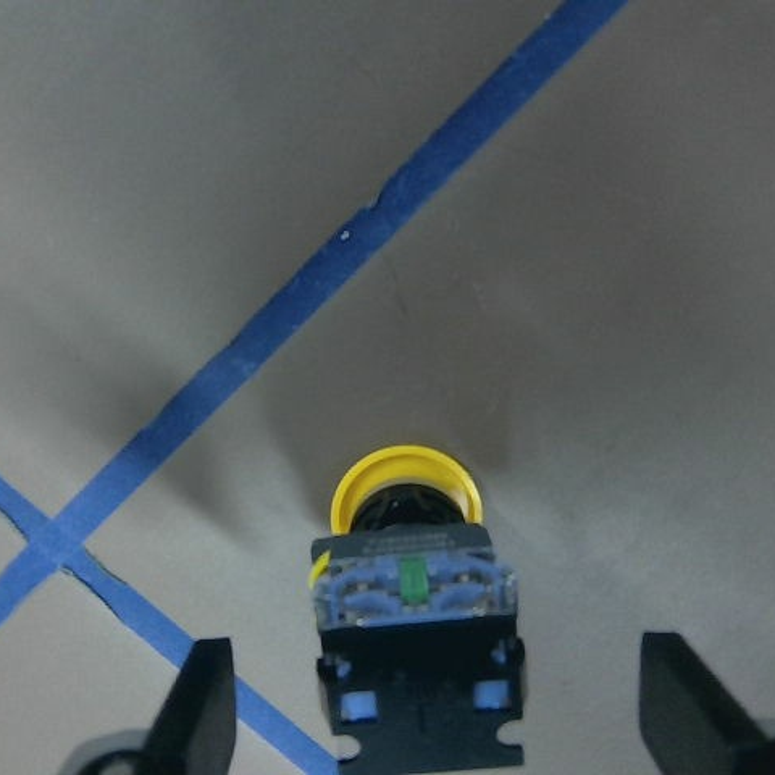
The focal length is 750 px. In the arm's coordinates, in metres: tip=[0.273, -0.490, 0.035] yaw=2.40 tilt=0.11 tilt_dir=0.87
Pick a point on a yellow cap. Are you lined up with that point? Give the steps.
Yellow cap: pixel (407, 464)
Where the gripper would land: (432, 658)
Offset right in the picture ~ -0.003 m
Offset up in the picture ~ 0.031 m
Picture right, in the arm's axes = (cos(yaw), sin(yaw)) = (cos(2.40), sin(2.40)) = (-0.737, 0.675)
Picture up, in the arm's axes = (-sin(yaw), cos(yaw)) = (-0.675, -0.737)
Move = offset right * picture right + offset up * picture up = -0.003 * (-0.737, 0.675) + 0.031 * (-0.675, -0.737) = (-0.019, -0.025) m
New position = tip + move = (0.273, -0.490) + (-0.019, -0.025) = (0.254, -0.515) m
Distance to move = sqrt((-0.019)**2 + (-0.025)**2) = 0.031 m
Lined up (within 0.02 m)? 0.031 >= 0.02, so no
